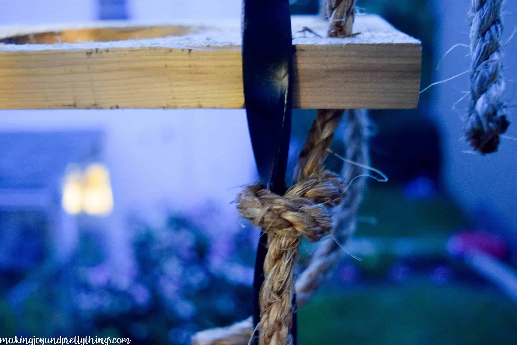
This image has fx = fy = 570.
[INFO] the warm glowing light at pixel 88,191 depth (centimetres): 293
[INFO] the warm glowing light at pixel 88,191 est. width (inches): 11
